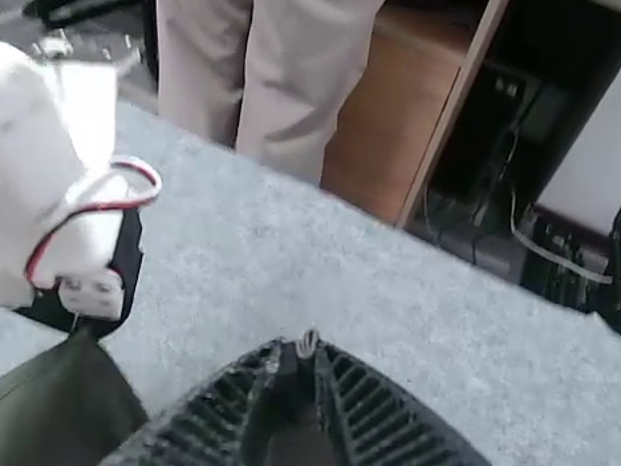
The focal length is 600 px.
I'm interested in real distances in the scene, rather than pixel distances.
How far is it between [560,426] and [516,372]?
0.042m

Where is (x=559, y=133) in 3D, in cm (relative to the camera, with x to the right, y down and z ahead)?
(55.2, -22.1, 132.4)

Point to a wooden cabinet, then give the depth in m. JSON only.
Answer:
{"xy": [410, 109], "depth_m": 1.080}

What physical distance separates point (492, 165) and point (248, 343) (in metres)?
1.169

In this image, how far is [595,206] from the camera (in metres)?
1.425

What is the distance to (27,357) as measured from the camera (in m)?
0.350

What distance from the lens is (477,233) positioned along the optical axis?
140.4 centimetres

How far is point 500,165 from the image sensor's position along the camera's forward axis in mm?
1417

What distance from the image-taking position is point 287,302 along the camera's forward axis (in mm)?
404

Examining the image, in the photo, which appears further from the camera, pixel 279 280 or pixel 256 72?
pixel 256 72

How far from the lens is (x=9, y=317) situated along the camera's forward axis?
36.9cm

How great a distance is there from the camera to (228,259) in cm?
42.3

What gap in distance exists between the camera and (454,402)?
1.208ft

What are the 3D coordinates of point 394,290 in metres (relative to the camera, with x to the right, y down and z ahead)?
(0.060, 0.041, 0.424)

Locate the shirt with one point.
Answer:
(12, 454)

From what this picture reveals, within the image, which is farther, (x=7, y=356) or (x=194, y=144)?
(x=194, y=144)

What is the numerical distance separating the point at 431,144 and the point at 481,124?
28.1cm

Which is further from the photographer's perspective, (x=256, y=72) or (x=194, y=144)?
(x=256, y=72)

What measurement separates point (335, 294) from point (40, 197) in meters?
0.249
